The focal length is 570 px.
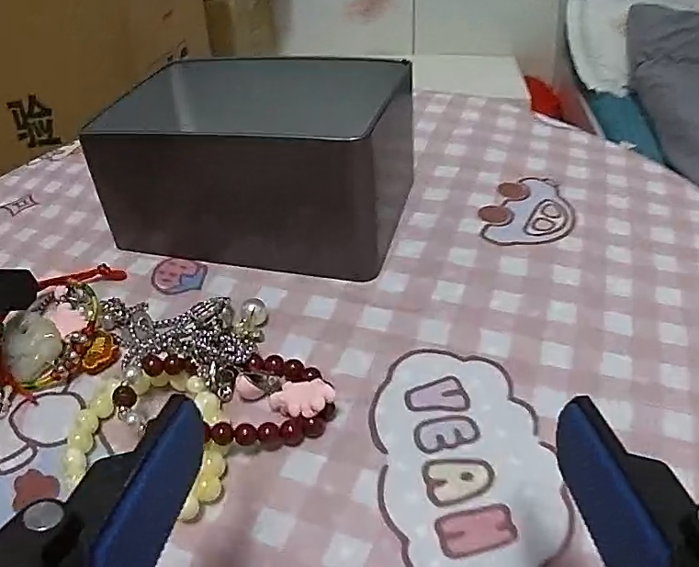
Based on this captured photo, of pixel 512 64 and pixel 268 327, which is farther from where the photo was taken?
pixel 512 64

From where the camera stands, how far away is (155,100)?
25.7cm

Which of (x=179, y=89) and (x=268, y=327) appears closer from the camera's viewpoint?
(x=268, y=327)

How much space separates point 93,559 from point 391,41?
4.851 feet

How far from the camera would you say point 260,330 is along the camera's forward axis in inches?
8.74

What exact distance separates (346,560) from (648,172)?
0.897ft

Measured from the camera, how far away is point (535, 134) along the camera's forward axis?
338 millimetres

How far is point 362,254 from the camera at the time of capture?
9.27 inches

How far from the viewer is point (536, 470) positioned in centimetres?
16.7

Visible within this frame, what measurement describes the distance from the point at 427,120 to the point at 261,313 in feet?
0.624

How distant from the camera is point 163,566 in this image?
0.494ft

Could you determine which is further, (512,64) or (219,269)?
(512,64)

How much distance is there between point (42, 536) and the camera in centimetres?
6.8

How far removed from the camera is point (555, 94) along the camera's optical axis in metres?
1.331

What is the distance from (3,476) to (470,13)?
4.649 ft

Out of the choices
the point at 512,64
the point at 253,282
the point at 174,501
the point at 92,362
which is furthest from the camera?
the point at 512,64

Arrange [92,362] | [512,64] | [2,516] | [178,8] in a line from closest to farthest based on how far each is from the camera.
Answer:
[2,516] → [92,362] → [178,8] → [512,64]

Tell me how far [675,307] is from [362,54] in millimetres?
1350

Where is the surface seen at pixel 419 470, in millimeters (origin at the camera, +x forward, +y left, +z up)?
(172, -22, -59)

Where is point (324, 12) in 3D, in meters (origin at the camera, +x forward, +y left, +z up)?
(1.349, 0.070, 0.698)

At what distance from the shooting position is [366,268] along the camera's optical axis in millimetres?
240

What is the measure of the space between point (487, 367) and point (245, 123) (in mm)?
135

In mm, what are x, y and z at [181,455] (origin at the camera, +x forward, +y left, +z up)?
(104, 33, -34)
